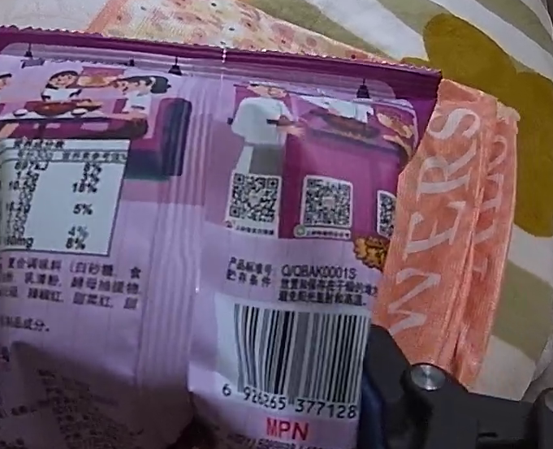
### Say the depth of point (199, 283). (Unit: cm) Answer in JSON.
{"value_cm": 8.4}

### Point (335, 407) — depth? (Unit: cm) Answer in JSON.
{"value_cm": 8.6}

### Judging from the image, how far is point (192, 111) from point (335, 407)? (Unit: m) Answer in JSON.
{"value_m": 0.062}

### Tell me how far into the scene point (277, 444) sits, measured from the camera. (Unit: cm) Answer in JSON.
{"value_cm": 8.4}

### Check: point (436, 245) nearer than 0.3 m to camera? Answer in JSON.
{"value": true}

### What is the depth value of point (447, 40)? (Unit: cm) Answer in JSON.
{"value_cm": 53.8}

